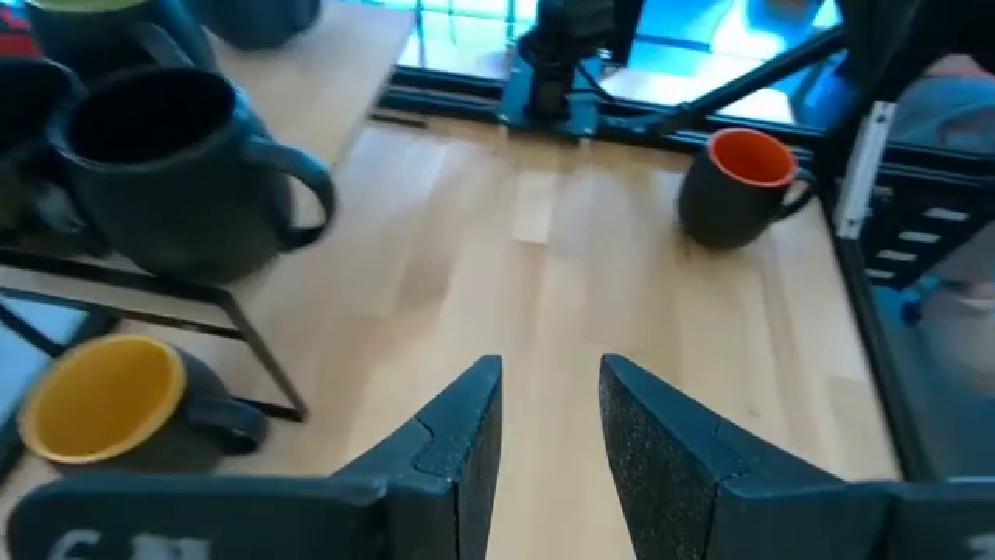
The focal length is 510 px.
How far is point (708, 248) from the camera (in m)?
0.57
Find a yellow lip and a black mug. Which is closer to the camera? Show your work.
Yellow lip: pixel (101, 403), depth ≈ 34.6 cm
Black mug: pixel (181, 168), depth ≈ 23.6 cm
Compare the depths: 23.6 < 34.6
Closer: black mug
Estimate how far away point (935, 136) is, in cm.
104.6
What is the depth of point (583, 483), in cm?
40.7
